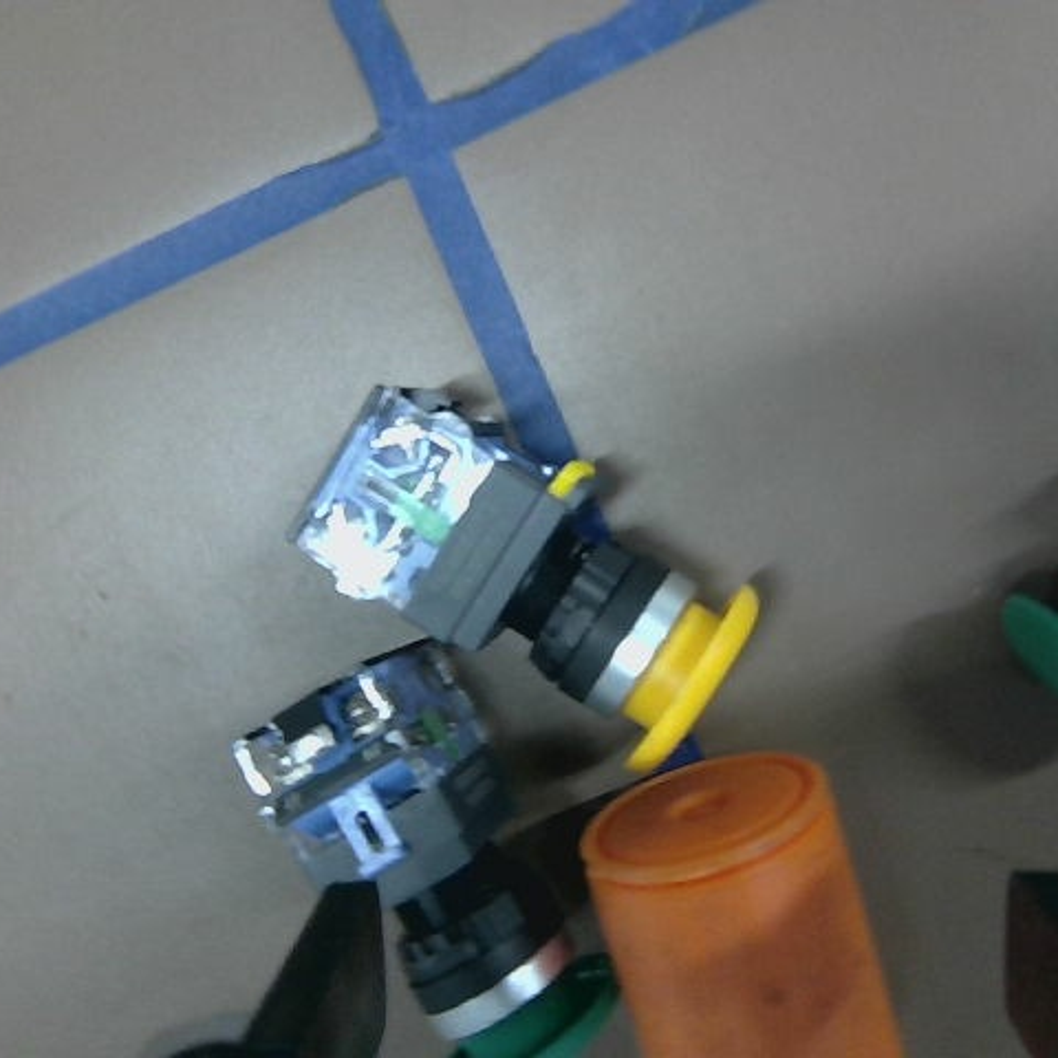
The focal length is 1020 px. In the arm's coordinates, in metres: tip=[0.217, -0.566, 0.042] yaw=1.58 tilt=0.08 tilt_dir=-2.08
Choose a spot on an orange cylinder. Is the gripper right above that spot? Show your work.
Orange cylinder: pixel (719, 869)
Spot straight below the gripper: (684, 895)
Offset right in the picture ≈ 0.006 m
Offset up in the picture ≈ 0.004 m
Picture right, in the arm's axes = (cos(yaw), sin(yaw)) = (cos(1.58), sin(1.58)) = (-0.009, 1.000)
Picture up, in the arm's axes = (-sin(yaw), cos(yaw)) = (-1.000, -0.009)
Move = offset right × picture right + offset up × picture up = 0.006 × (-0.009, 1.000) + 0.004 × (-1.000, -0.009) = (-0.004, 0.006) m
Goal = tip + move = (0.217, -0.566) + (-0.004, 0.006) = (0.213, -0.560) m
Distance to move = √((-0.004)² + 0.006²) = 0.007 m
Lined up (within 0.02 m)? 0.007 < 0.02, so yes
